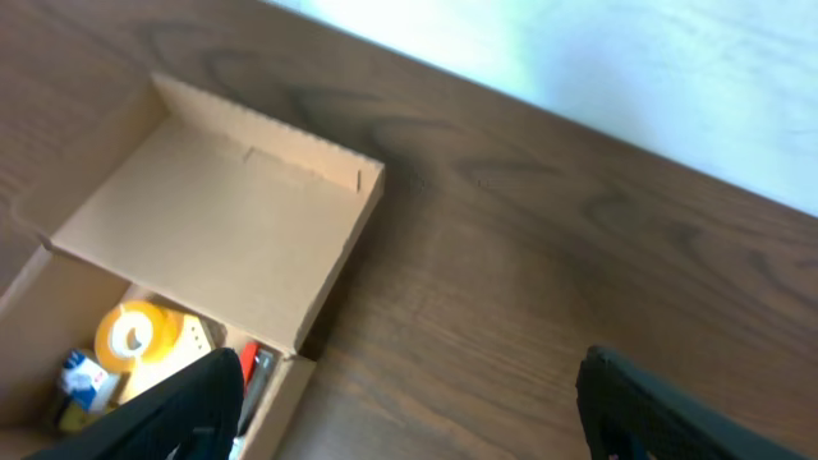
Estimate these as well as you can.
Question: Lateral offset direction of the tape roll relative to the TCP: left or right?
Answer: Left.

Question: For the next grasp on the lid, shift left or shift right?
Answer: Left.

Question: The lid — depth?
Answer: 0.310m.

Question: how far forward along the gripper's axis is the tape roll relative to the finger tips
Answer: 0.194m.

